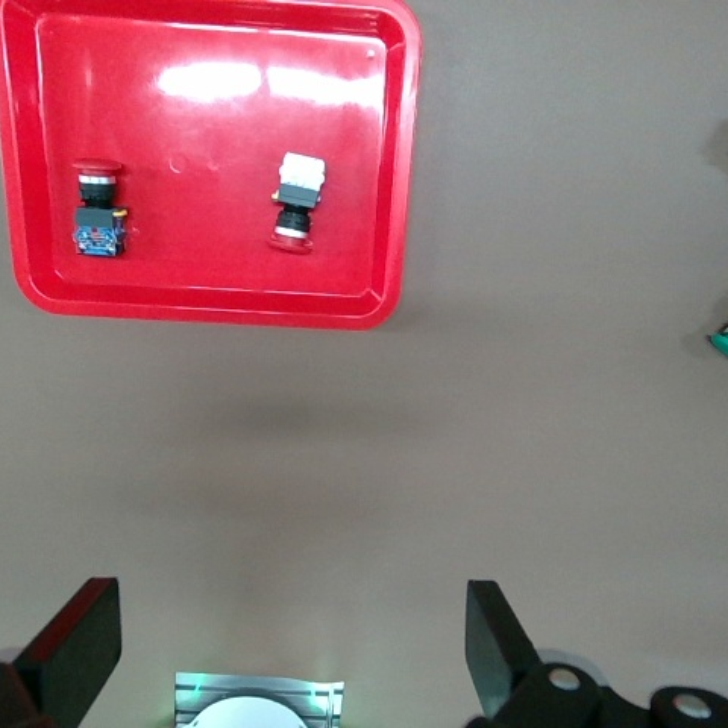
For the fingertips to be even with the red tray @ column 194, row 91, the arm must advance 34.6 cm.
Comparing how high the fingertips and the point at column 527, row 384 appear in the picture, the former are lower.
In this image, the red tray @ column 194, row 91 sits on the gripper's left.
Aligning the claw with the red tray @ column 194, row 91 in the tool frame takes 10.4 cm left and 26.5 cm up.
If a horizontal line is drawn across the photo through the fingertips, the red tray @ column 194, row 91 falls above it.
